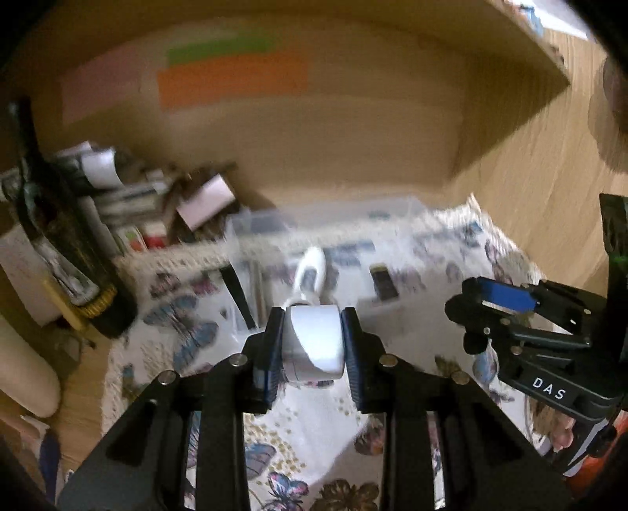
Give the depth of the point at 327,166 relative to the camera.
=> About 14.4 inches.
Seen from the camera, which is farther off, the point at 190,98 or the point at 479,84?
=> The point at 479,84.
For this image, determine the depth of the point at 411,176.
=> About 16.5 inches.
